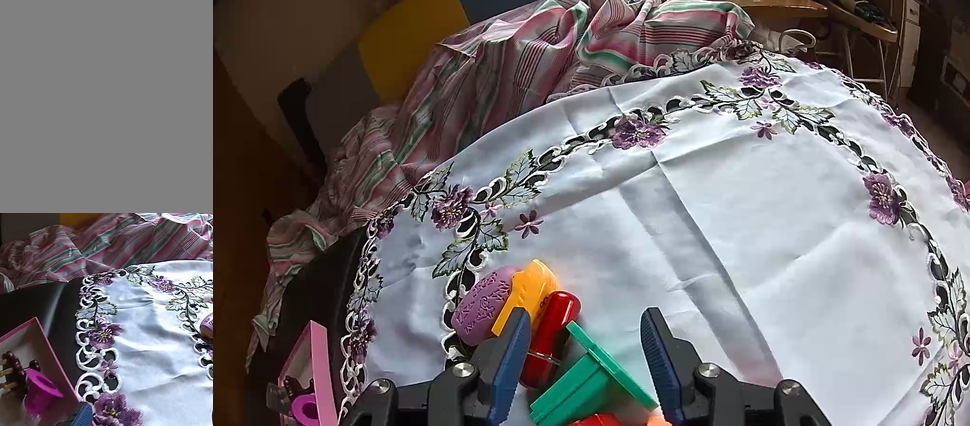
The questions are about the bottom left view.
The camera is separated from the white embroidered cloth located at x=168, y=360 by 24.6 cm.
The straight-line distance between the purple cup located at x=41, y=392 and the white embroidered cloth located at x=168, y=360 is 17.7 cm.
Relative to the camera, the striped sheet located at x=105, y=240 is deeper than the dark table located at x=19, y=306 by 23.7 cm.
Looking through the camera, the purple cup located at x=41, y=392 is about 19.1 cm away.
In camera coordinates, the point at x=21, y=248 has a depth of 79.5 cm.
